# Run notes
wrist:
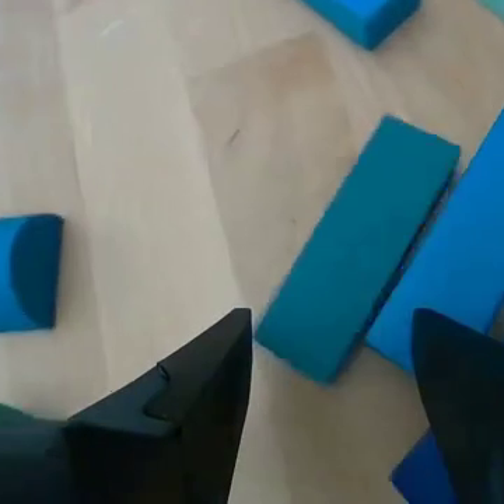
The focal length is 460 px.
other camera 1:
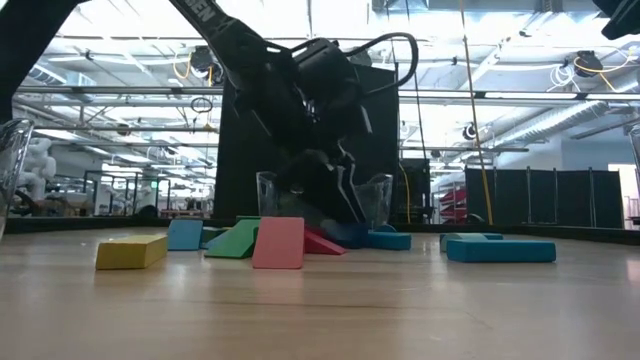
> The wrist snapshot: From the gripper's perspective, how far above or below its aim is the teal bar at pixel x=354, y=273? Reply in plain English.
12 mm up.
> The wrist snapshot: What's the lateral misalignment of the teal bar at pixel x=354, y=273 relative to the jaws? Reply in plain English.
Just about 5 mm to the right.
